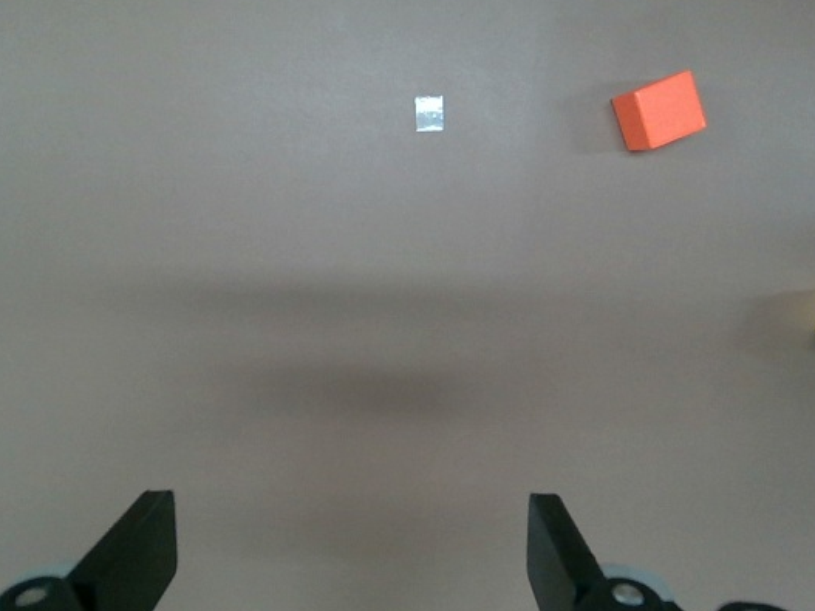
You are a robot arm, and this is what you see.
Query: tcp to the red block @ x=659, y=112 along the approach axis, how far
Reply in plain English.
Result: About 33.8 cm along the axis.
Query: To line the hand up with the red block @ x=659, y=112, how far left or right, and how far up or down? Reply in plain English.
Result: Adjust 22.8 cm to the right and 17.0 cm up.
